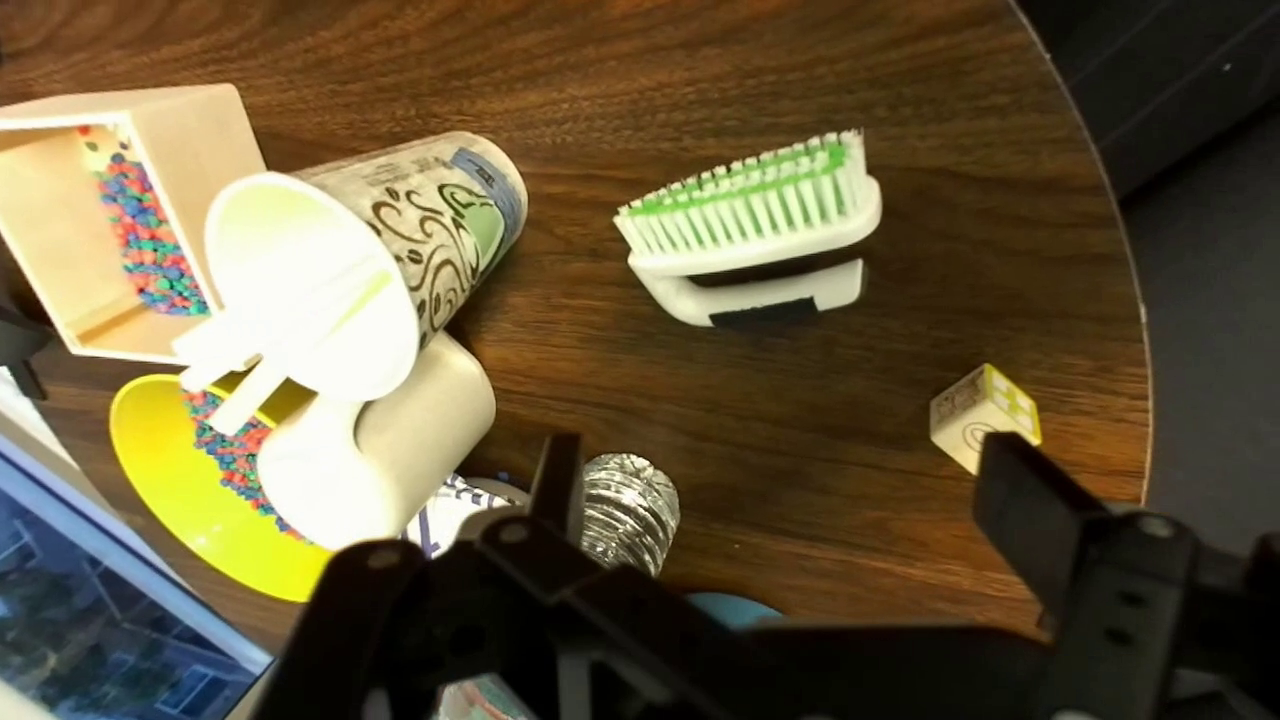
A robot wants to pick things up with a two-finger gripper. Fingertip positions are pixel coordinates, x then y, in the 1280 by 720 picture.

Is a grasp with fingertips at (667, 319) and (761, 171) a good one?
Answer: No

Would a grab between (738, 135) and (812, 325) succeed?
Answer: Yes

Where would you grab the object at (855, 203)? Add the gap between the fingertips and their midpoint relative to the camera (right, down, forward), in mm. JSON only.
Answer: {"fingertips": [[725, 138], [794, 329]], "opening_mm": 88, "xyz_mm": [49, -53, 307]}

